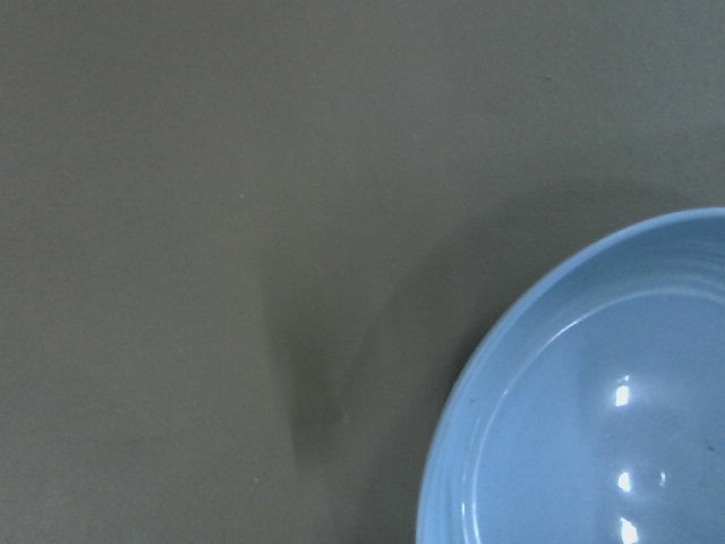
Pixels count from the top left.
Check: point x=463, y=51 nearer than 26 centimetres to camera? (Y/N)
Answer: Y
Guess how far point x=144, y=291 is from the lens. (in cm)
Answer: roughly 16.5 centimetres
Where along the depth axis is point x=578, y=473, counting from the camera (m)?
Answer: roughly 0.184 metres
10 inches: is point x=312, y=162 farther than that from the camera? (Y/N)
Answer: N
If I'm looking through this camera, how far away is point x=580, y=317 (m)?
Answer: roughly 0.179 metres
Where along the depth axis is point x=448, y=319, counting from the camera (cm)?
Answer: roughly 18.4 centimetres
